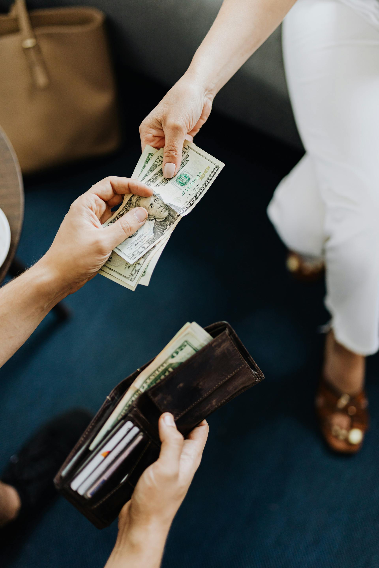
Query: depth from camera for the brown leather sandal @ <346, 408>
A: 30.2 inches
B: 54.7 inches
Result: A
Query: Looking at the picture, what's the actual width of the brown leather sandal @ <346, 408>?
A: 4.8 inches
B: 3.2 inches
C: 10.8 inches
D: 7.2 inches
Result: B
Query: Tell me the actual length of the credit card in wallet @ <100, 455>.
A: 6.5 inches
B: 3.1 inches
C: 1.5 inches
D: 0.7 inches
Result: B
